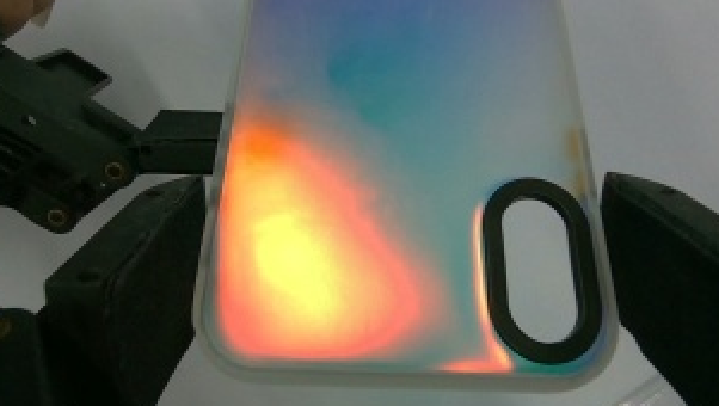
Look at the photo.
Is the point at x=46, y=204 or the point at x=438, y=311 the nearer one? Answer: The closer one is the point at x=438, y=311.
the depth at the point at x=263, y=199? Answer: The depth is 8.0 cm.
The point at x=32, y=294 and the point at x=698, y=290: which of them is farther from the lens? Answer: My answer is the point at x=32, y=294.
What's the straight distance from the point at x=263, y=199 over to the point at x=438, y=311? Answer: roughly 3.1 cm
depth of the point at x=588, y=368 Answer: The camera is 7.3 cm from the point at x=588, y=368.
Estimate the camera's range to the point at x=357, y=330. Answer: 7.3 cm, roughly.
